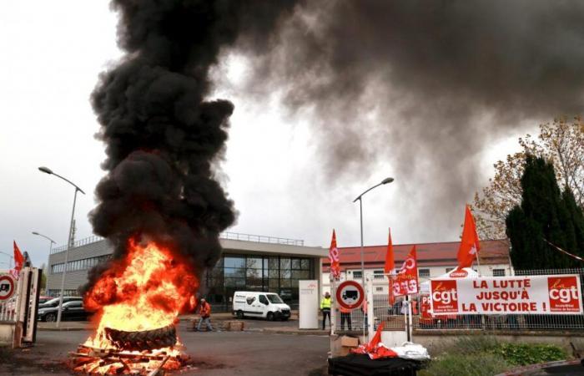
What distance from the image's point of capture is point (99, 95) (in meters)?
13.9

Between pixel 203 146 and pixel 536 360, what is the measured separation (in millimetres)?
9952

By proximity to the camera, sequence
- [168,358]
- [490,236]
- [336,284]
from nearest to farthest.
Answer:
[168,358], [336,284], [490,236]

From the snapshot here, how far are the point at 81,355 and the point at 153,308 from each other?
1910 mm

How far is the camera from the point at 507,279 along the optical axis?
12.9m

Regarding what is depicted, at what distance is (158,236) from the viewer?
479 inches

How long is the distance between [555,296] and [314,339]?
10.2m

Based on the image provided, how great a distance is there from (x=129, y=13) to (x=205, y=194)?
241 inches

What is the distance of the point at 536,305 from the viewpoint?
1255 cm

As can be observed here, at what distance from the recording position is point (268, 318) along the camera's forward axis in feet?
110

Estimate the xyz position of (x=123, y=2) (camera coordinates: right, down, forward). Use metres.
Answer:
(-5.13, -5.61, 14.34)

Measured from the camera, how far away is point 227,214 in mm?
13734

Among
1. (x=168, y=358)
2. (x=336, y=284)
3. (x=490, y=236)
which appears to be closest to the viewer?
(x=168, y=358)

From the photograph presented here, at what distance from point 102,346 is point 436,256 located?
51828 millimetres

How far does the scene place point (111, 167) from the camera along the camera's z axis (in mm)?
13477

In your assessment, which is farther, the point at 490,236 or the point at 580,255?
the point at 490,236

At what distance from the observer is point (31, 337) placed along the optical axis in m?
15.3

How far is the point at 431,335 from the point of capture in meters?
12.9

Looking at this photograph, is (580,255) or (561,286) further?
(580,255)

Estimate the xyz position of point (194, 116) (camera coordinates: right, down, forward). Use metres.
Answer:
(-2.74, -2.01, 13.30)

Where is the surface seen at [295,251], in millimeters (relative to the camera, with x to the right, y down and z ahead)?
(349, 5863, 44000)

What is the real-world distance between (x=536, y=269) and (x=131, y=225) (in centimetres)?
1299

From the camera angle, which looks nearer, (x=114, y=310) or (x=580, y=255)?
(x=114, y=310)
